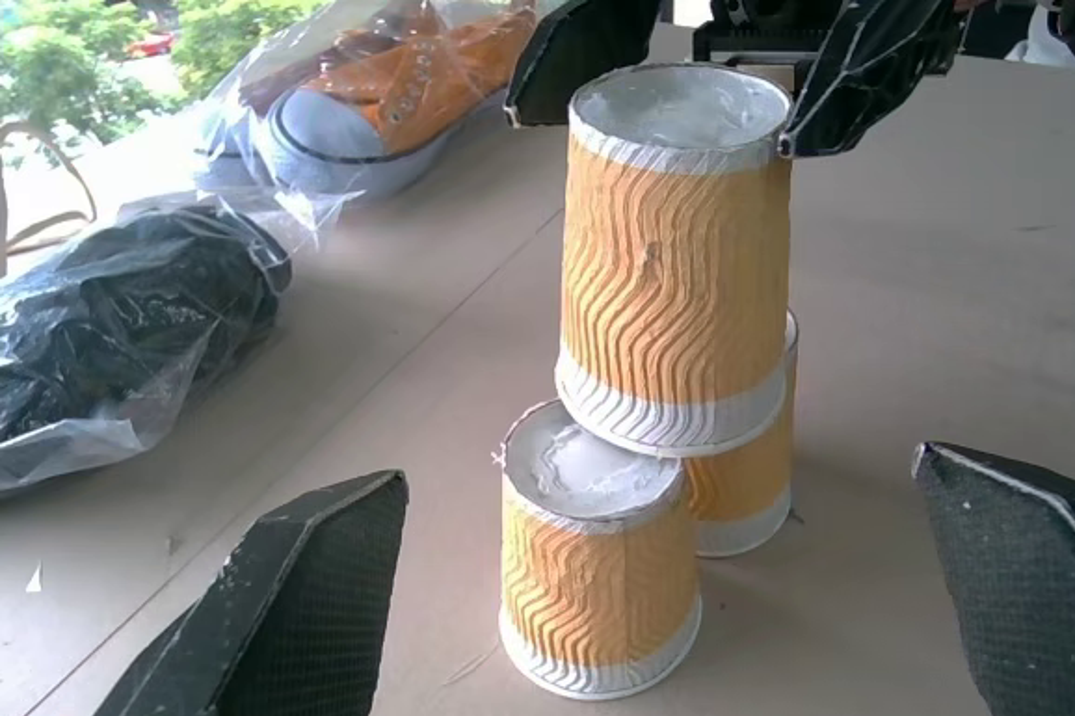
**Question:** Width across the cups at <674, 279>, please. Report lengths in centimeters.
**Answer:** 6.0 centimeters

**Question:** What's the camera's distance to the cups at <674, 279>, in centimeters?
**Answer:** 18.3 centimeters

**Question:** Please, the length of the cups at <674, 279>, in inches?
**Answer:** 4.2 inches

